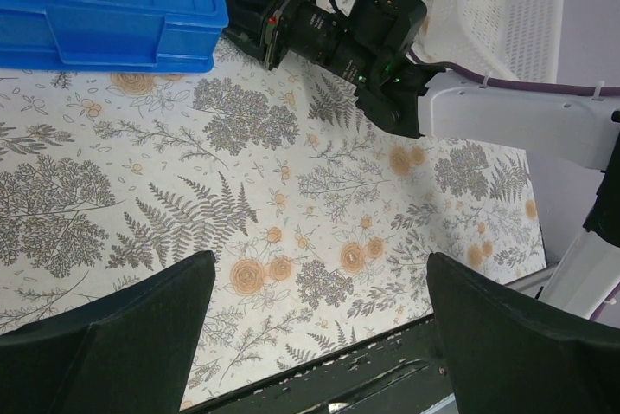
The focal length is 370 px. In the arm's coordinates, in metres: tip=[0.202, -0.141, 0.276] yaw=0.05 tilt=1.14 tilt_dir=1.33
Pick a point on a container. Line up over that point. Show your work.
Container: pixel (54, 35)
Going straight down, the gripper lands at: (181, 269)
Error right in the image ~ -0.122 m
Error up in the image ~ 0.179 m
Image right, in the arm's axes = (cos(yaw), sin(yaw)) = (cos(0.05), sin(0.05)) = (0.999, 0.050)
Image up, in the arm's axes = (-sin(yaw), cos(yaw)) = (-0.050, 0.999)
Move = error right * image right + error up * image up = -0.122 * (0.999, 0.050) + 0.179 * (-0.050, 0.999) = (-0.131, 0.173) m
Target = tip + move = (0.202, -0.141) + (-0.131, 0.173) = (0.071, 0.032) m
Distance to move = sqrt((-0.131)**2 + 0.173**2) = 0.217 m
Lined up to begin with (within 0.02 m)? 0.217 >= 0.02, so no
